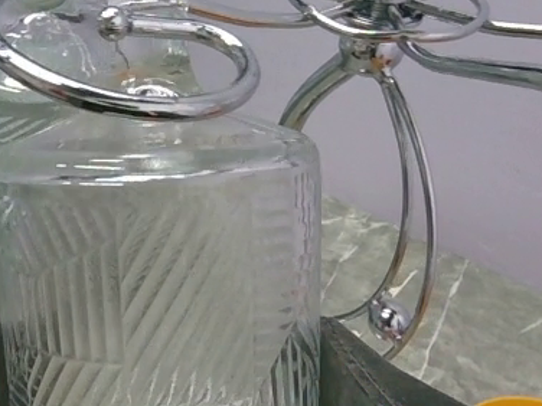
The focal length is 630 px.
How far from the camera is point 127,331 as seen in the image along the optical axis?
0.341ft

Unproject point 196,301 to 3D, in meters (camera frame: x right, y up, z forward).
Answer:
(-0.013, -0.017, 0.106)

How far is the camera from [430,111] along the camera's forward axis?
0.599 metres

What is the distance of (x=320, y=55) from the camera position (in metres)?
0.640

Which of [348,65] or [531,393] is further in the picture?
[531,393]

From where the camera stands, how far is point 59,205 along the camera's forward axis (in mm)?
100

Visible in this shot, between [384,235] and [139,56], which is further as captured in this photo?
[384,235]

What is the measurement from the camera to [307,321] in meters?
0.121

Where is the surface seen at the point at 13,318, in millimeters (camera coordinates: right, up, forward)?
(-47, -21, 109)

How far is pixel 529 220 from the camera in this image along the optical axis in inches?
23.05

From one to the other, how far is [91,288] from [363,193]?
1.907 feet

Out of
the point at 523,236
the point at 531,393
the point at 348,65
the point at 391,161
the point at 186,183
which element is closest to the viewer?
the point at 186,183

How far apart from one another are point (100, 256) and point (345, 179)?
585mm

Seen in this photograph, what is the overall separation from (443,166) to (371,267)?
11.6cm

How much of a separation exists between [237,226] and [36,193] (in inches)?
1.33

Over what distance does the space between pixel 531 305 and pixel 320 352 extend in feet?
1.682

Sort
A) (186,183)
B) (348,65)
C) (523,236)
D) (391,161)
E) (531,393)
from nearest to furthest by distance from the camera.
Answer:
1. (186,183)
2. (348,65)
3. (531,393)
4. (523,236)
5. (391,161)

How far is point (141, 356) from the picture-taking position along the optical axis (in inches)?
4.14

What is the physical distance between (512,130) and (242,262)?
50.8 cm

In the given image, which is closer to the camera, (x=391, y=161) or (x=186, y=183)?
(x=186, y=183)

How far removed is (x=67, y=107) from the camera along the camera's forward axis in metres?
0.110

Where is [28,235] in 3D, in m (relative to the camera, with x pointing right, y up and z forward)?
(-0.042, -0.005, 0.103)

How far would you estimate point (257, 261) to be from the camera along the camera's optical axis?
10.9cm
